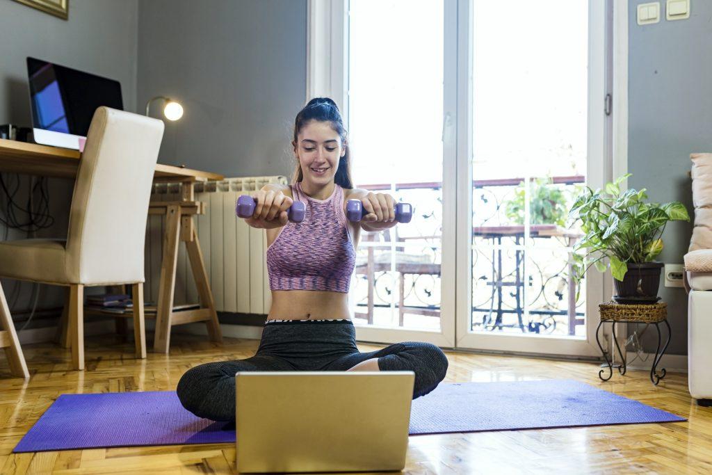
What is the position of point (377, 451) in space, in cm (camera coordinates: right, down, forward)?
(4, 41, 121)

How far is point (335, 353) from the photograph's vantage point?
1.53 metres

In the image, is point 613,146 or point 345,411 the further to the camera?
point 613,146

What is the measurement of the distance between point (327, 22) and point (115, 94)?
112 centimetres

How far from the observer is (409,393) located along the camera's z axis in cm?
115

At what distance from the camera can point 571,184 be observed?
9.18 feet

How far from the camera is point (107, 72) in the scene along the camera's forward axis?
135 inches

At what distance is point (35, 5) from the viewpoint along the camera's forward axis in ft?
9.97

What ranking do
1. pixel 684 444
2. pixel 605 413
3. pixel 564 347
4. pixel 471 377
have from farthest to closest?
pixel 564 347
pixel 471 377
pixel 605 413
pixel 684 444

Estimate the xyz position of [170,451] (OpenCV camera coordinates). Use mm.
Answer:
(-399, 459, 1380)

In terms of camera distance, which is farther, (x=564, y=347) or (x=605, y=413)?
(x=564, y=347)

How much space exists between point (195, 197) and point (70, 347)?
92 centimetres

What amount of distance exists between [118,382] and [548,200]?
192 cm

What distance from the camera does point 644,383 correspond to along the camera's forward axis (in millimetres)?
2193

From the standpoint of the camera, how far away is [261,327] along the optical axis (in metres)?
3.16

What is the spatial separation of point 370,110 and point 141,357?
1.52 meters

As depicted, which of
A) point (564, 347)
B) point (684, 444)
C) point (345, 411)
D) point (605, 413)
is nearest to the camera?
point (345, 411)

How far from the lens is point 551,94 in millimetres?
2793

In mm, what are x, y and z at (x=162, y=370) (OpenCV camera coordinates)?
(-704, 483, 2332)

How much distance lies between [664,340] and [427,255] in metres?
1.05

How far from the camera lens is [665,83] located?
2.49m

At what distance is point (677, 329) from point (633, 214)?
503 millimetres
